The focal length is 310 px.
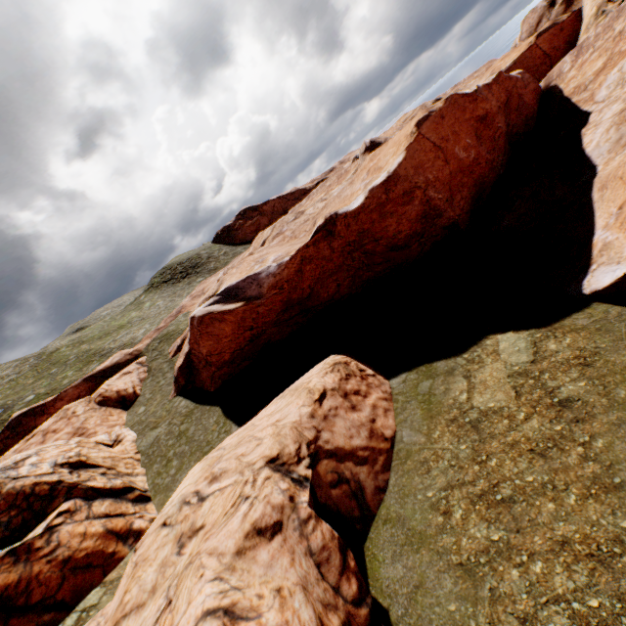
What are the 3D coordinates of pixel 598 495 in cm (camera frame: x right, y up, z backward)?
(790, -505, -867)

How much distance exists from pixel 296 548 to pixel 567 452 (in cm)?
881

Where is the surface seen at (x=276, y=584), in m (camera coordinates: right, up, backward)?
(-0.92, -6.83, -7.88)

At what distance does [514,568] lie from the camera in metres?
8.17

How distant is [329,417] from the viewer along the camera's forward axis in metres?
13.2

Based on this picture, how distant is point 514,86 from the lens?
2781 centimetres

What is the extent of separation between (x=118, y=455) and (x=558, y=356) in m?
24.4

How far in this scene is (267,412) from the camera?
15.5 meters

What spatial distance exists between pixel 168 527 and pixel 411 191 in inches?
828

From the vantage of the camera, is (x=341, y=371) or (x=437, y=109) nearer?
(x=341, y=371)

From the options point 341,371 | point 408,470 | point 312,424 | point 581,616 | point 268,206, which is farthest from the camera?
point 268,206

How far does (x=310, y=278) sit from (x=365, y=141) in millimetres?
26504

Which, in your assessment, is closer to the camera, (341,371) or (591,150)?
(341,371)

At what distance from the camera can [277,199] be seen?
64.2m

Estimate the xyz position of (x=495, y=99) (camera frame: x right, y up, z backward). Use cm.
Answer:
(1471, 1723, -2523)

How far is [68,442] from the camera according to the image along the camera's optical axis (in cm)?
1947

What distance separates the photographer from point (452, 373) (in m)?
14.4

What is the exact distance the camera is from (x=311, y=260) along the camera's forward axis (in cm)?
2089

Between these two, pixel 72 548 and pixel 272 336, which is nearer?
pixel 72 548

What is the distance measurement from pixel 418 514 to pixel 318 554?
3.64 meters

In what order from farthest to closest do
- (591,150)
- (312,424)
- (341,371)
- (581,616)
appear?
1. (591,150)
2. (341,371)
3. (312,424)
4. (581,616)

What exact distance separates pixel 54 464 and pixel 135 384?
40.1 feet

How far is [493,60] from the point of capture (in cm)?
6462
